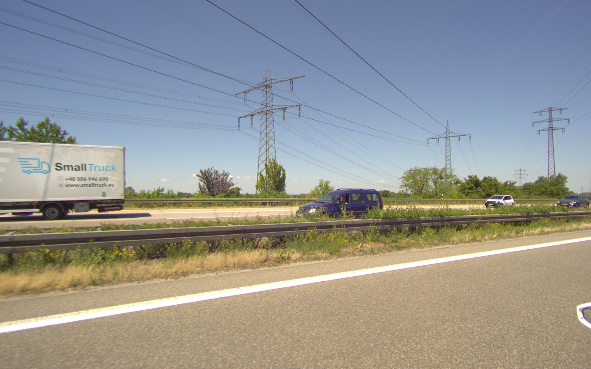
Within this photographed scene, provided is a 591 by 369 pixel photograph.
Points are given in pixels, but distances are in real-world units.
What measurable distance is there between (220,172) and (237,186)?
7.44 ft

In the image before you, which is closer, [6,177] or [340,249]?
[340,249]

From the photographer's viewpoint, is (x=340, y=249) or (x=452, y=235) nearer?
(x=340, y=249)

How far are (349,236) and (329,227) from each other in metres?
0.79

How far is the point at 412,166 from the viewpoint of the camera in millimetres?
65557

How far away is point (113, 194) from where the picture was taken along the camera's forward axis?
15.3m

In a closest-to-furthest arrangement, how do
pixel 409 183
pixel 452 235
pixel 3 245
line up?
pixel 3 245, pixel 452 235, pixel 409 183

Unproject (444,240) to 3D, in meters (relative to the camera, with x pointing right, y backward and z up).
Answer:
(4.37, -9.01, -1.54)

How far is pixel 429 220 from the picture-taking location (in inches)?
405

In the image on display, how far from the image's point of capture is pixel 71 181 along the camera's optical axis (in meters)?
14.4

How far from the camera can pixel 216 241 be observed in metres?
6.88

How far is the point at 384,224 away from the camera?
921 centimetres

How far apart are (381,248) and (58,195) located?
14.9 m

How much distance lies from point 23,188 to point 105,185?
3104 millimetres

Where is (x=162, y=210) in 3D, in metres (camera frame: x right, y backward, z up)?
(-8.45, -18.89, -1.43)

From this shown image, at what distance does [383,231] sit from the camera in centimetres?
964

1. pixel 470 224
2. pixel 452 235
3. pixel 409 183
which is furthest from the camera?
pixel 409 183

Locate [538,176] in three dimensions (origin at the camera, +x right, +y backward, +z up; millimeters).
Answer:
(52129, -65678, 2081)

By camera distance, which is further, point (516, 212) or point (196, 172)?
point (196, 172)

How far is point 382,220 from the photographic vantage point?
9253mm

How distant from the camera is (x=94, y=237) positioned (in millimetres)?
5646

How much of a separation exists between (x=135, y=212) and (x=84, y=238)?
1307cm

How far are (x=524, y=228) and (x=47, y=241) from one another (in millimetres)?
14835
